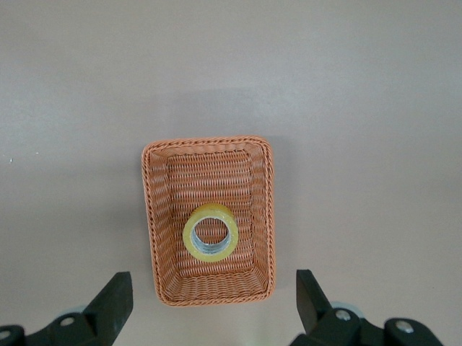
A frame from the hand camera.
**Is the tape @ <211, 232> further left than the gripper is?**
yes

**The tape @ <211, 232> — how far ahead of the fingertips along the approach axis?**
16.9 inches

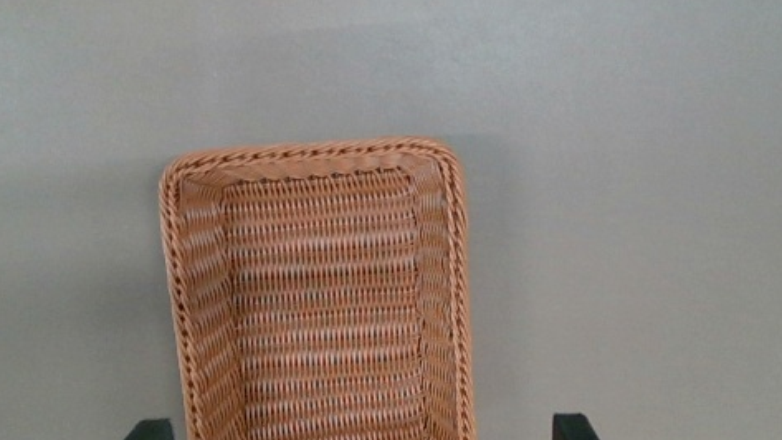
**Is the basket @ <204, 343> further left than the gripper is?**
yes

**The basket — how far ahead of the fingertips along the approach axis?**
14.5 inches

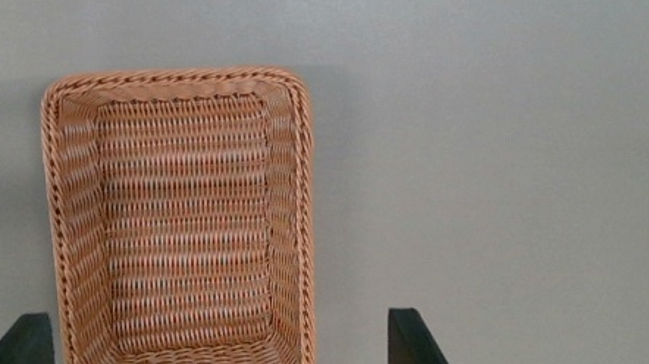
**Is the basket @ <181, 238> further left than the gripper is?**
yes

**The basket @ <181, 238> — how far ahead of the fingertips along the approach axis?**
16.3 inches

